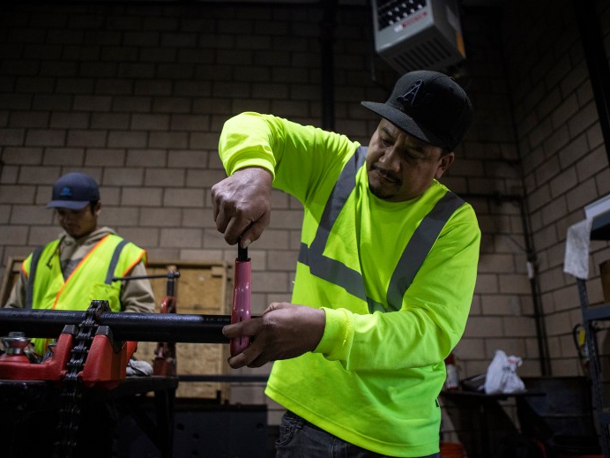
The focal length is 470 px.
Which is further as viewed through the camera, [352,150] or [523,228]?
[523,228]

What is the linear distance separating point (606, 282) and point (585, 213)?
838mm

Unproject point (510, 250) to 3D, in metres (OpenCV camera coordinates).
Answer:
(1.97, 0.20, 4.50)

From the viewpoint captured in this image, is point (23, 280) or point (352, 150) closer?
point (352, 150)

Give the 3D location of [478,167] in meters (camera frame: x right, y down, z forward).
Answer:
(1.73, -0.62, 4.70)

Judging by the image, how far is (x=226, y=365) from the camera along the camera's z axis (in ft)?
12.8

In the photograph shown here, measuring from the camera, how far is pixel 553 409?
3461 millimetres

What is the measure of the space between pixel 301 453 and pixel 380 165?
0.79 meters

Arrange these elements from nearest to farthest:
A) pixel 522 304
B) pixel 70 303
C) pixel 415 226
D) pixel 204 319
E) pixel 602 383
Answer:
pixel 204 319 → pixel 415 226 → pixel 70 303 → pixel 602 383 → pixel 522 304

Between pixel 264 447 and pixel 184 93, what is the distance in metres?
3.33

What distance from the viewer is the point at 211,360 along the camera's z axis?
12.6ft

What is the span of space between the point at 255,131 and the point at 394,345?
587mm

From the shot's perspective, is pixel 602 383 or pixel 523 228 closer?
pixel 602 383

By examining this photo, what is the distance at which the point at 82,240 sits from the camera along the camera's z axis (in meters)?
2.77

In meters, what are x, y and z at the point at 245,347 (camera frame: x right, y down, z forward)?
(-0.11, 0.23, 0.90)

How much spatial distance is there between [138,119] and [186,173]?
75 cm

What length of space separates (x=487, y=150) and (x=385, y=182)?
387 cm

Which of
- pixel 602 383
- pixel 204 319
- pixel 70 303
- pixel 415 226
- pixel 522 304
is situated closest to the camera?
pixel 204 319

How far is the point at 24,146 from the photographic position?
4.49m

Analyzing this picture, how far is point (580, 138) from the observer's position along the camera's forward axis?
3841 millimetres

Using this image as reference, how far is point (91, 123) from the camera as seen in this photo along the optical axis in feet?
15.0

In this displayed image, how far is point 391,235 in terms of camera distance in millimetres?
1299

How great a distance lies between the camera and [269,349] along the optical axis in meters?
0.90
